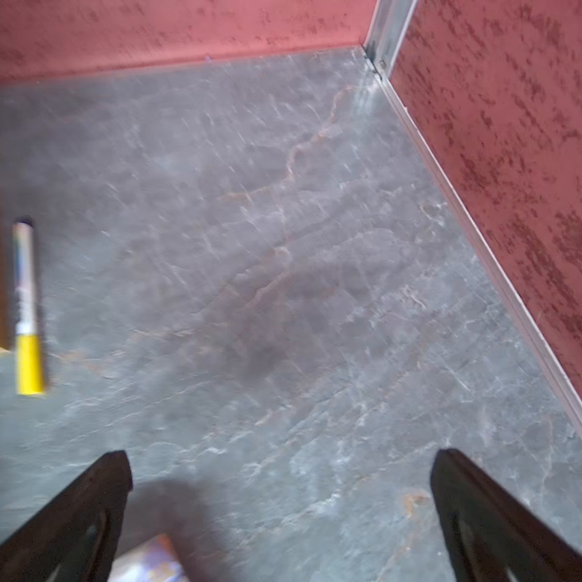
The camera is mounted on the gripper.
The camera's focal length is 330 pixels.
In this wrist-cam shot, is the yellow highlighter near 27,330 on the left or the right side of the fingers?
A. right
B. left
B
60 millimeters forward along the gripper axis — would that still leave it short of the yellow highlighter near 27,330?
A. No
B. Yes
B
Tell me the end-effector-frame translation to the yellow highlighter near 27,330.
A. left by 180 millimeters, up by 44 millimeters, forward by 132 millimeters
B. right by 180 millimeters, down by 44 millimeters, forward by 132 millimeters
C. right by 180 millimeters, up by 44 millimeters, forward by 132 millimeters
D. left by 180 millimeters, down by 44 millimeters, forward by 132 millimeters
D
